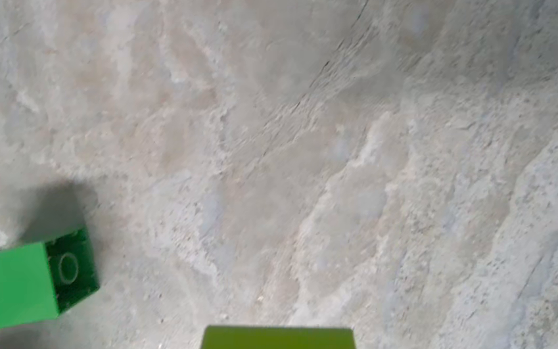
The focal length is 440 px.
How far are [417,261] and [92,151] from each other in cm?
16.3

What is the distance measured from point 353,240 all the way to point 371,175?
0.094ft

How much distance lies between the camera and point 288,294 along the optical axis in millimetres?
211

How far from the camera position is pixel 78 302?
8.29 inches

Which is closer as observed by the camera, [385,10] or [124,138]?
[385,10]

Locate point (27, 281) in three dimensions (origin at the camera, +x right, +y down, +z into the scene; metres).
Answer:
(-0.111, 0.044, 0.196)

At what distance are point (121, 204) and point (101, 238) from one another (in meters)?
0.020

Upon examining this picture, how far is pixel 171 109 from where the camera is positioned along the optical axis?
0.211m

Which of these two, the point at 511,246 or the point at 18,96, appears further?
the point at 18,96

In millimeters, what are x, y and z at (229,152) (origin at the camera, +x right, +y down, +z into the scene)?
(-24, -10, 209)

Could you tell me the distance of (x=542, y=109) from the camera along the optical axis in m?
0.187

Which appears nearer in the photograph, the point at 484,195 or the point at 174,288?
the point at 484,195

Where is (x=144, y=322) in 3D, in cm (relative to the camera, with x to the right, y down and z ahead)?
(-6.7, 6.8, 22.4)

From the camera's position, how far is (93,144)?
220 millimetres

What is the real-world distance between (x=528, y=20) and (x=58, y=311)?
0.761 feet

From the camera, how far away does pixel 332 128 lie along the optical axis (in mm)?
201

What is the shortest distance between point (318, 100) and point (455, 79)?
5.9 cm

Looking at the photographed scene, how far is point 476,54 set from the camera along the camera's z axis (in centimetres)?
18.8

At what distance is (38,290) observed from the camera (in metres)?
0.195

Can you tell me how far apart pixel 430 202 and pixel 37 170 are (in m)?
0.194

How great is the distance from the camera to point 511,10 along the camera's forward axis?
7.27 inches
